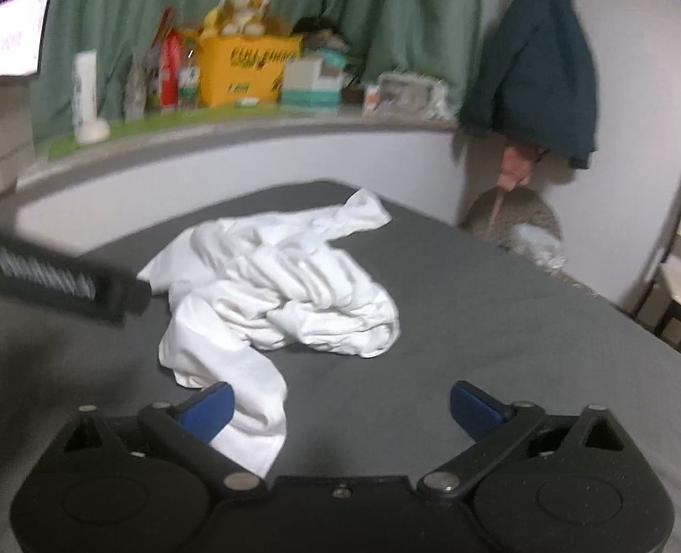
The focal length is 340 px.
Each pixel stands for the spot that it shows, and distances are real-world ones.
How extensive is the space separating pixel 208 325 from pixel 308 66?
939 millimetres

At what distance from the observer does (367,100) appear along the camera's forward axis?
1.15m

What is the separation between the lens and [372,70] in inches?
47.93

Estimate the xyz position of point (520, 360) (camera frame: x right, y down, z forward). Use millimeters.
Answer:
(206, 93, 344)

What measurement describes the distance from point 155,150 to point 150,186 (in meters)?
0.06

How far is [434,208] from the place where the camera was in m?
1.42

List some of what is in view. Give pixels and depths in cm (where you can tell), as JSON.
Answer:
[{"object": "wooden chair", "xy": [675, 271]}, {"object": "dark jacket", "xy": [533, 79], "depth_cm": 91.3}]

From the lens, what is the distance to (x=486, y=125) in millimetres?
1107

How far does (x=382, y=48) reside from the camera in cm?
114.4

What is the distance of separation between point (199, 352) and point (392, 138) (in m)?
0.90

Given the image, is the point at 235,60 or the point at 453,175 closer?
the point at 235,60

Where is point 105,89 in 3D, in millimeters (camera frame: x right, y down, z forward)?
(-707, -587, 738)

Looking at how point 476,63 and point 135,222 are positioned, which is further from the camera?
point 476,63

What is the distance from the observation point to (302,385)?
0.29 metres

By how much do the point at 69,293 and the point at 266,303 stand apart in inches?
8.60

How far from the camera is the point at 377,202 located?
0.60m

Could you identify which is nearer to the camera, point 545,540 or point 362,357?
point 545,540

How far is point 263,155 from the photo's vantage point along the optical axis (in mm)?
655
